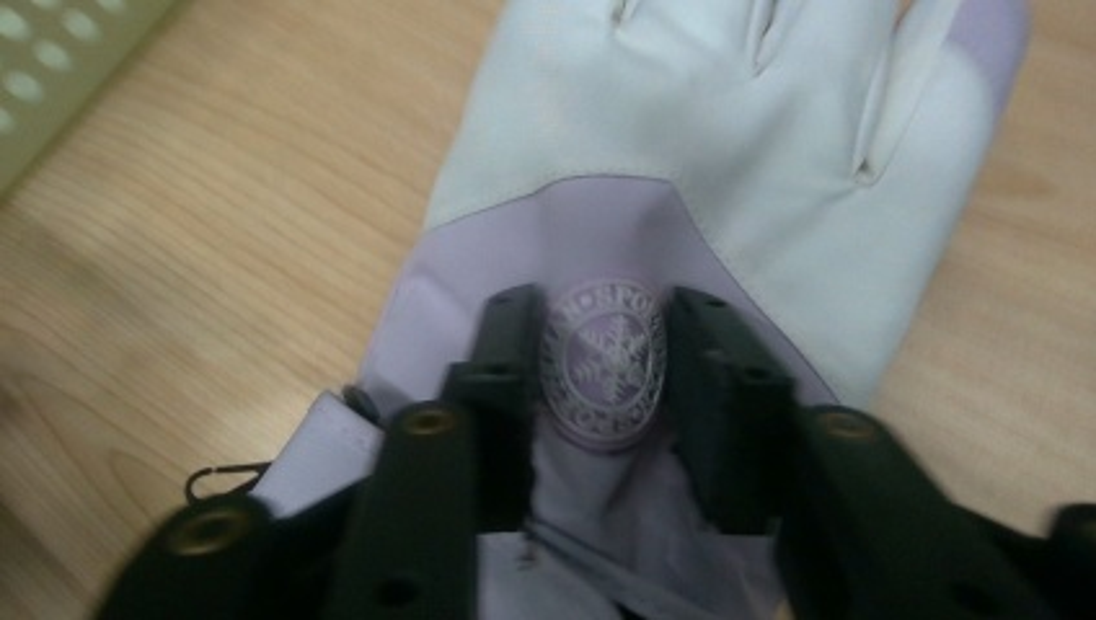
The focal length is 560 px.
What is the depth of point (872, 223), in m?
0.110
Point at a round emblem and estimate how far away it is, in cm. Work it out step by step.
Location: (603, 347)
Opposite edges: (603, 282), (603, 448)
Apparent size = 448 - 282 = 166 px
Actual size: about 2.7 cm
Distance = focal length * actual size / apparent size = 560 * 2.7 / 166 = 9.1 cm
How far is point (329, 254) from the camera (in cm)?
19.3
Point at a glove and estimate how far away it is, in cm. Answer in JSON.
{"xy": [725, 148], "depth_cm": 10.1}
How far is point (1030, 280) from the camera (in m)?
0.162
